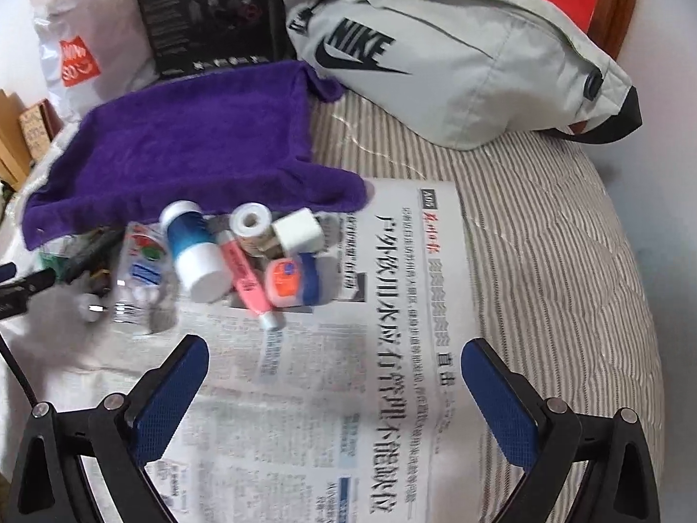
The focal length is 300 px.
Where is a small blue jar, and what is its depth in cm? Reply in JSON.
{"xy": [291, 281], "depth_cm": 19.1}
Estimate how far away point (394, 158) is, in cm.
27.9
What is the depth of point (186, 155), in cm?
27.8
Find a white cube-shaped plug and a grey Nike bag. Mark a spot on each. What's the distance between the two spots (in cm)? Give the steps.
White cube-shaped plug: at (298, 229), depth ≈ 20.4 cm
Grey Nike bag: at (449, 52), depth ≈ 20.4 cm
Difference across the image ≈ 20.0 cm
Depth difference = 20.4 - 20.4 = 0.0 cm
Distance = √(difference across the image² + depth difference²) = √(20.0² + 0.0²) = 20.0 cm
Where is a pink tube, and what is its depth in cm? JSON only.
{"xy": [250, 284], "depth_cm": 19.8}
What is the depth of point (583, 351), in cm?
17.7
